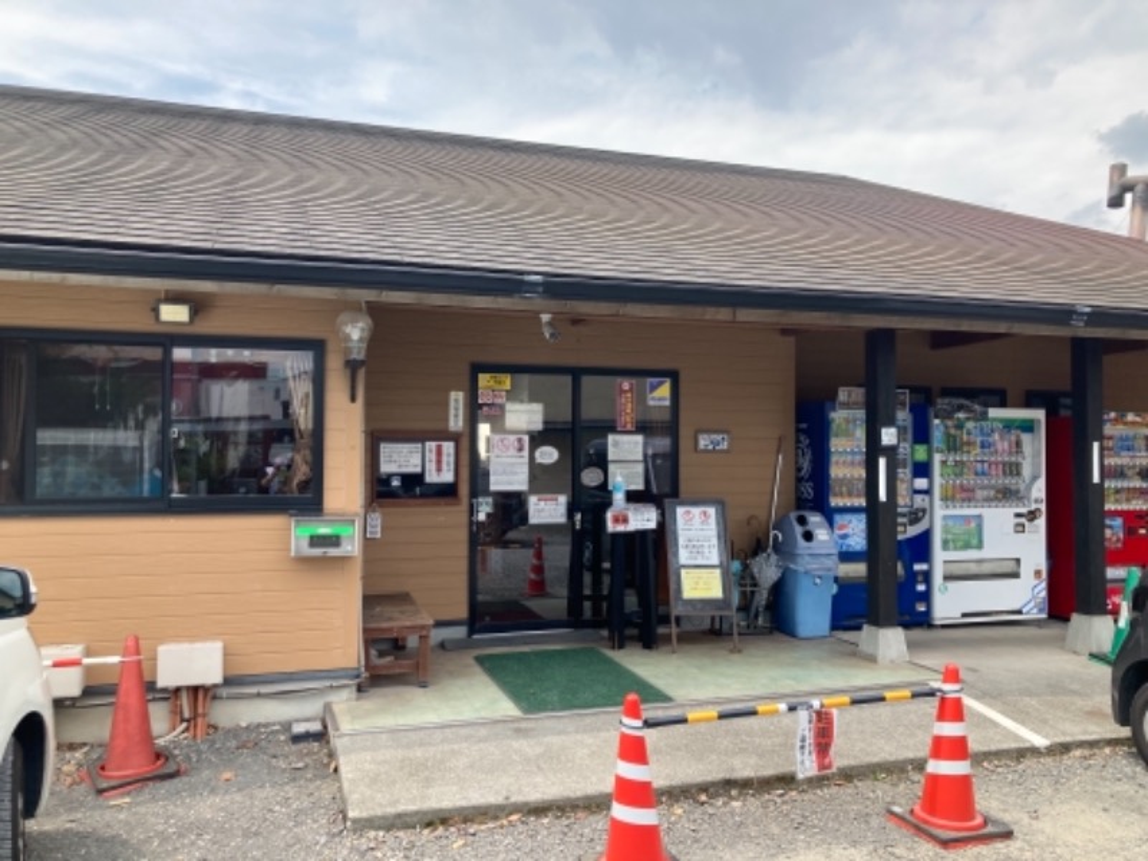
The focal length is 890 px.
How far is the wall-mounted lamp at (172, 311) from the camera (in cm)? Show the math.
Edge pixels: (153, 310), (195, 312)
Actual size ≈ 25.1 cm
Size in the image = sqrt((195 - 153)^2 + (312 - 310)^2) = 42 px
Distance from the camera = focal length * actual size / size in the image = 890 * 25.1 / 42 = 531.9 cm
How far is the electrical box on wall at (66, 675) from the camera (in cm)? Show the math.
Edge pixels: (63, 644), (63, 699)
Actual size ≈ 31.0 cm
Size in the image = 699 - 644 = 55 px
Distance from the camera = focal length * actual size / size in the image = 890 * 31.0 / 55 = 501.6 cm
